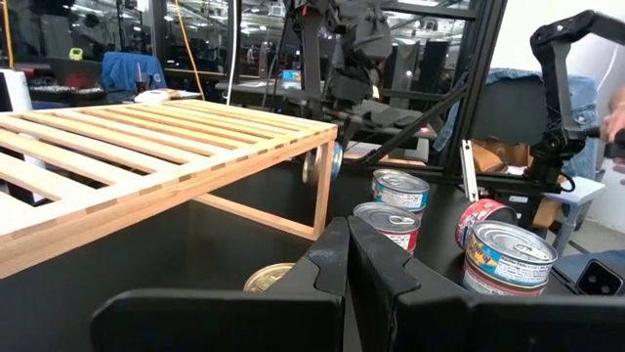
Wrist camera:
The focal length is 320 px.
(1) how far between the surface at (31, 32) and the surface at (256, 187)
Solution: 243.7 cm
(2) nearer the camera? the surface at (256, 187) or the surface at (491, 292)
Solution: the surface at (491, 292)
(3) Give the depth of the surface at (113, 178) relative to the camera.
Solution: 14.1 cm
(4) depth of the surface at (31, 32)
Solution: 203.1 cm
(5) Say which is nearer to the lens: the surface at (173, 23) or the surface at (256, 280).
Solution: the surface at (256, 280)
